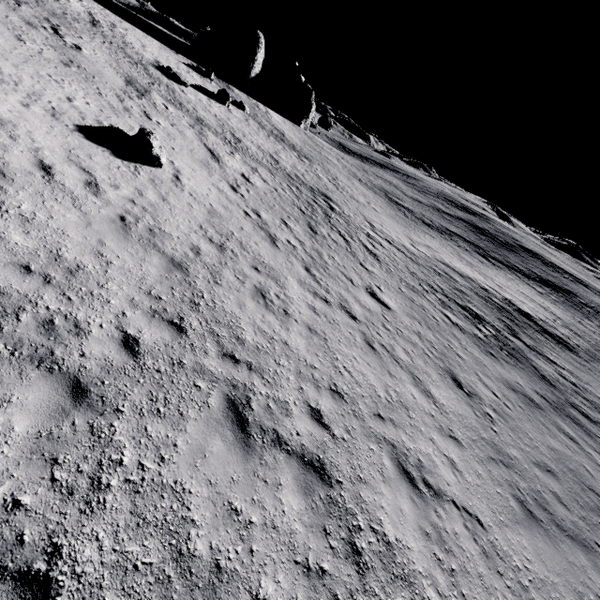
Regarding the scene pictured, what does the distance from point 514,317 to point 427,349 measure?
15.4m

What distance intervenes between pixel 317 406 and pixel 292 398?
677 mm

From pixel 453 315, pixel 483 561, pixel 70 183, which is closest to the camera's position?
pixel 483 561

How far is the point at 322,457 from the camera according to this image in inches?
237

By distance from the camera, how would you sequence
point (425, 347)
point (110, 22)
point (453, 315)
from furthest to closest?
1. point (110, 22)
2. point (453, 315)
3. point (425, 347)

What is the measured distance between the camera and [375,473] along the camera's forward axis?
637 cm

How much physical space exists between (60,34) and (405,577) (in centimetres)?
2564

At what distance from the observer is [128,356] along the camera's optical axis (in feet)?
17.6

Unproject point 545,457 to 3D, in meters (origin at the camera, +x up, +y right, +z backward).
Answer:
(-5.39, 8.42, -10.30)

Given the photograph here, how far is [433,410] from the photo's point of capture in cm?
927

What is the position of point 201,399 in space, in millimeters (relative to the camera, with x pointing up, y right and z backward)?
(-1837, -1820, -5520)

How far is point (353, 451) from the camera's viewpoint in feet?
21.4

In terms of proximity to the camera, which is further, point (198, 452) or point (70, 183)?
point (70, 183)

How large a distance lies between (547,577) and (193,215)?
13414mm

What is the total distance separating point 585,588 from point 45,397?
1167 cm

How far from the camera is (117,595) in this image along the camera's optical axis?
10.8 ft

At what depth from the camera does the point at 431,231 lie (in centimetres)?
3725

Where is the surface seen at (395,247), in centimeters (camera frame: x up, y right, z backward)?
(413, 742, -2341)

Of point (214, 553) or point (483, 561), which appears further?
point (483, 561)

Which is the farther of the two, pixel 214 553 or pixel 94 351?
pixel 94 351

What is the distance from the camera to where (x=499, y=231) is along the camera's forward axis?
57.9 meters

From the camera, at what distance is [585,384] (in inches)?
709

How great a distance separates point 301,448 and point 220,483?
1.77 m
